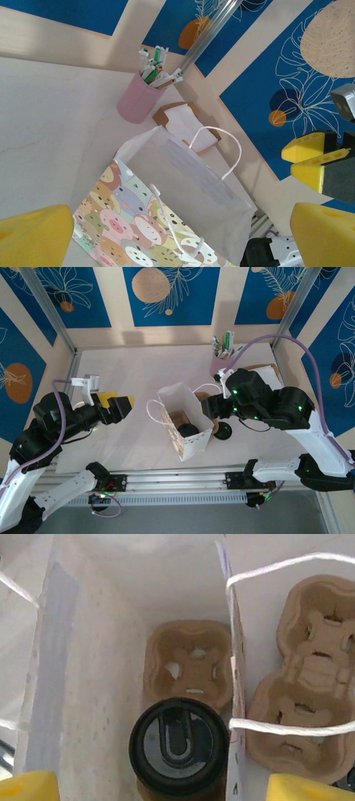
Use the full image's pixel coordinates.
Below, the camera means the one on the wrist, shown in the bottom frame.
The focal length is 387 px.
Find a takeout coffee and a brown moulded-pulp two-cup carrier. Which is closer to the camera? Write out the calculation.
Takeout coffee: pixel (179, 746), depth ≈ 32.6 cm
Brown moulded-pulp two-cup carrier: pixel (189, 658), depth ≈ 47.8 cm
Depths: 32.6 < 47.8
Closer to the camera: takeout coffee
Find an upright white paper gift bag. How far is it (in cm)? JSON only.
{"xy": [90, 703], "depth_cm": 31.7}
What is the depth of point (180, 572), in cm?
31.1
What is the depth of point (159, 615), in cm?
43.0
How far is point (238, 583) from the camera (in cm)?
50.0
